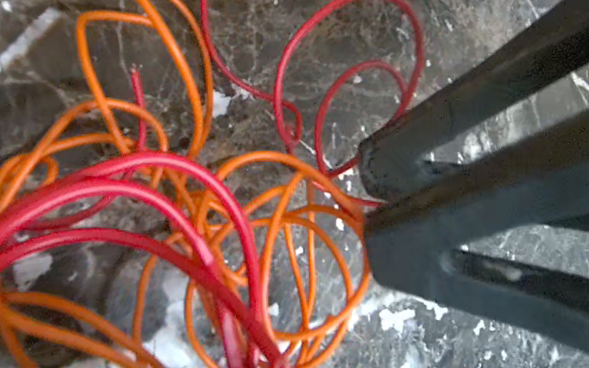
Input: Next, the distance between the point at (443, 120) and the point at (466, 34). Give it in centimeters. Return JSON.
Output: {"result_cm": 14.3}
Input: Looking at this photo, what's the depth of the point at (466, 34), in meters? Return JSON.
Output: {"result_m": 0.253}
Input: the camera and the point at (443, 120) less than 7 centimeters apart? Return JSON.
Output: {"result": false}
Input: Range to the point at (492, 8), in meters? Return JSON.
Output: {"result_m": 0.277}
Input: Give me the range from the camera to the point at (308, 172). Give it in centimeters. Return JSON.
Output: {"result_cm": 13.5}
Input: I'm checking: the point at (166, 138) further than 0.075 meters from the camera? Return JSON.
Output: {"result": true}
